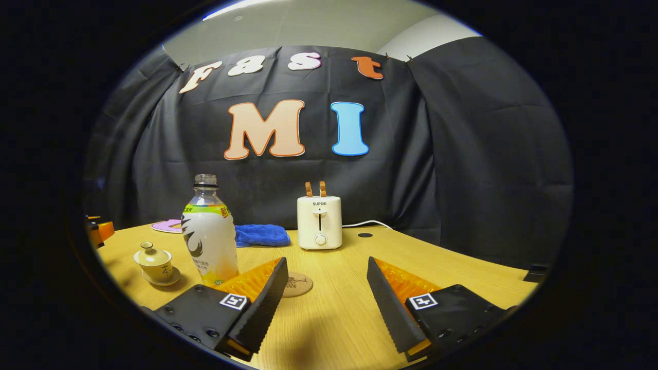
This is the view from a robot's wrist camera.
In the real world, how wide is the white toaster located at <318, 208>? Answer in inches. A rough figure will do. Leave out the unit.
5
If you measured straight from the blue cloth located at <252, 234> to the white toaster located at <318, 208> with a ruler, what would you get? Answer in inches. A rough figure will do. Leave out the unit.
10
